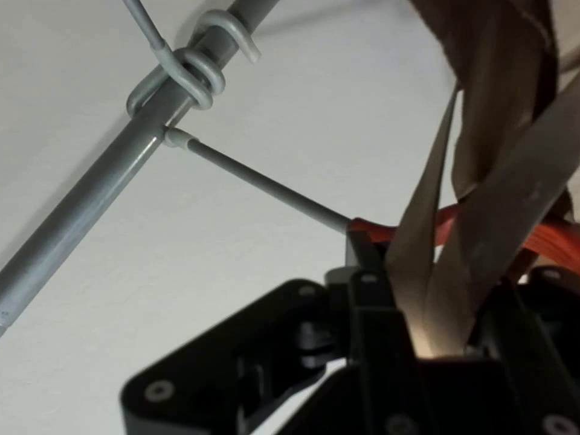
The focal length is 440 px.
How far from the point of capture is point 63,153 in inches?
17.33

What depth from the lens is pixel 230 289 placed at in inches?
20.88

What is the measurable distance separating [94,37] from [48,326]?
11.53 inches

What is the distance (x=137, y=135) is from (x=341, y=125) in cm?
33.7

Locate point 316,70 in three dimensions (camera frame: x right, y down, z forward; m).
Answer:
(0.035, -0.194, 0.586)

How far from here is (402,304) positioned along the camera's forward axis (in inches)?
5.37

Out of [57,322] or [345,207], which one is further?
[345,207]

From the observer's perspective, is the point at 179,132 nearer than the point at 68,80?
Yes

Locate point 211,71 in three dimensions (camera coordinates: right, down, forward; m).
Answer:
(-0.062, -0.116, 0.353)

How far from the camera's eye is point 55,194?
1.437 feet

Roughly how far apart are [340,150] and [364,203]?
3.29 inches

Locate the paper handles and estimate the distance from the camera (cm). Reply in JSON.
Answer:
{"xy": [516, 200], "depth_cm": 11.9}

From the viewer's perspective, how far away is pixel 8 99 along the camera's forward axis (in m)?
0.419

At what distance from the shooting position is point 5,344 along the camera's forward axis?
1.375ft

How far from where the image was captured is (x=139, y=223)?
0.474 m

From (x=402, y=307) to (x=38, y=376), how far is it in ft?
1.396

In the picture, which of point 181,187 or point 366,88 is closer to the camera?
point 181,187

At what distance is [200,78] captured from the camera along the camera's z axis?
0.356 metres
